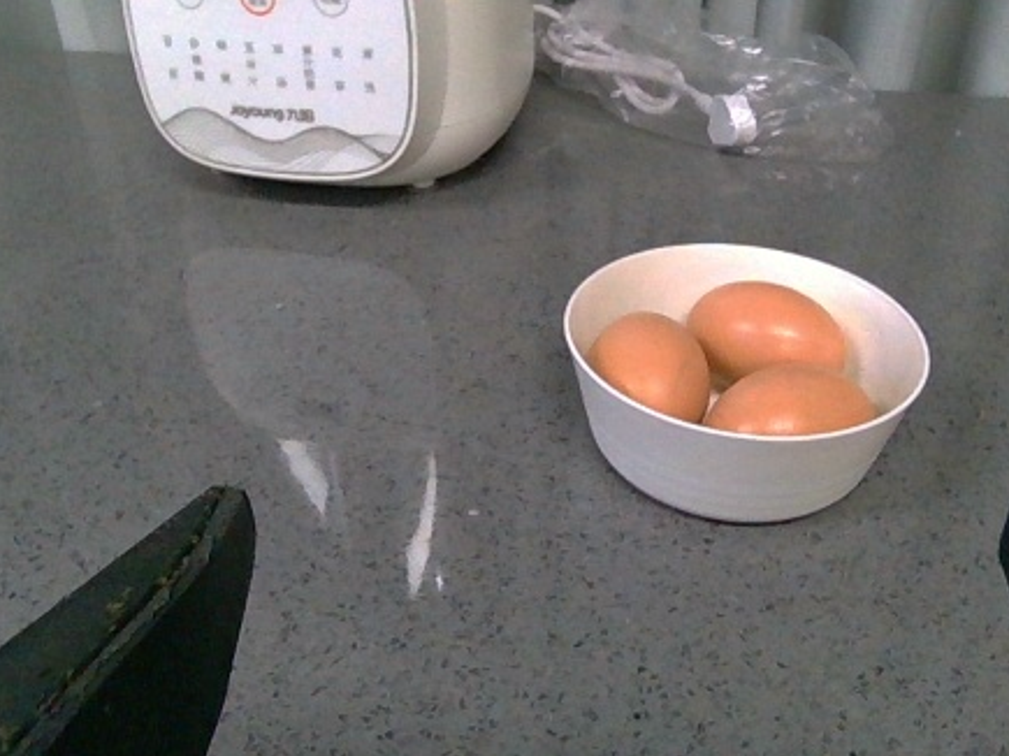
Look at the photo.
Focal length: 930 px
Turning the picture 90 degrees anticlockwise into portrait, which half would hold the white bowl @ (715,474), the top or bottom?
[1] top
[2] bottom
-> [1] top
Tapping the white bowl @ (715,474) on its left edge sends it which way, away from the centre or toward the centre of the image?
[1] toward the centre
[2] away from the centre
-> [2] away from the centre
